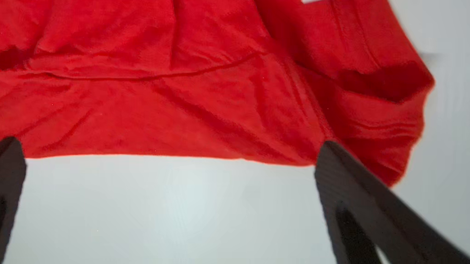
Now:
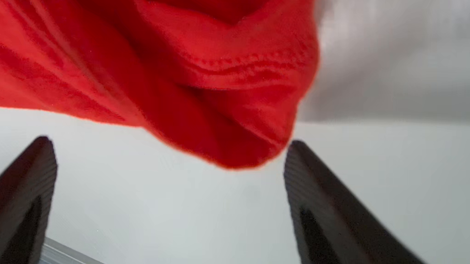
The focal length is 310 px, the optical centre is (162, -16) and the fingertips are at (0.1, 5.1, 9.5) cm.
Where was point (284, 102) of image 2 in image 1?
[406, 146]
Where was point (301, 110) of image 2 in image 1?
[412, 152]
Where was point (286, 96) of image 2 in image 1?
[408, 143]
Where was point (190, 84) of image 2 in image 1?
[351, 136]
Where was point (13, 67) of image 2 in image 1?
[214, 125]
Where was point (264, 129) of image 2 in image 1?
[393, 163]
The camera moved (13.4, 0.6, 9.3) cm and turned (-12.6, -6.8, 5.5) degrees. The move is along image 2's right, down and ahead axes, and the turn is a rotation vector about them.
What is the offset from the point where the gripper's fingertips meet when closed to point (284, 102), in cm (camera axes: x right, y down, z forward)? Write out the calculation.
Match in image 1: (406, 146)
Lens distortion: small
With the camera's turn undone = (406, 146) rotated by (12.6, 6.8, -5.5) degrees = (460, 54)
Disparity in x = 460 - 284 = 176 px
Pixels from centre = 460 - 162 = 298 px
Depth = (focal length * move right - pixels from centre * move ahead) / disparity = (310 * 13.4 - 298 * 9.3) / 176 = (4154 - 2771.4) / 176 = 1382.6 / 176 = 7.9 cm
Right of the camera ≈ 3.1 cm
Down from the camera ≈ 2.8 cm
Offset = (right, down, depth) - fingertips = (3.1, 2.8, 7.9) - (0.1, 5.1, 9.5) = (3.0, -2.3, -1.6) cm
Is that point where the fingertips would close? no
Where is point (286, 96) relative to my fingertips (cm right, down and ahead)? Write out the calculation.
Match in image 1: (408, 143)
Lens distortion: small
With the camera's turn undone = (408, 143) rotated by (12.6, 6.8, -5.5) degrees = (463, 51)
Disparity in x = 463 - 286 = 177 px
Pixels from centre = 463 - 162 = 301 px
Depth = (focal length * move right - pixels from centre * move ahead) / disparity = (310 * 13.4 - 301 * 9.3) / 177 = (4154 - 2799.3) / 177 = 1354.7 / 177 = 7.7 cm
Right of the camera ≈ 3.1 cm
Down from the camera ≈ 2.6 cm
Offset = (right, down, depth) - fingertips = (3.1, 2.6, 7.7) - (0.1, 5.1, 9.5) = (3.0, -2.5, -1.8) cm
Is that point where the fingertips would close? no
